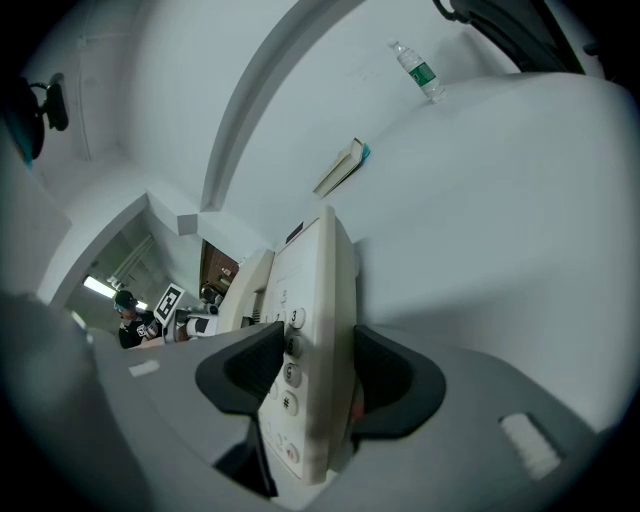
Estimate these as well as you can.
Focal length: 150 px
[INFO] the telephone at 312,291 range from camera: 0.10 metres
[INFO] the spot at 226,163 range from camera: 0.96 metres
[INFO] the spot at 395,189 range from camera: 0.21 metres
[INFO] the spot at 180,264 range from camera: 2.61 metres
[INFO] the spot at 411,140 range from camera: 0.27 metres
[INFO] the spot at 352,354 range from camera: 0.09 metres
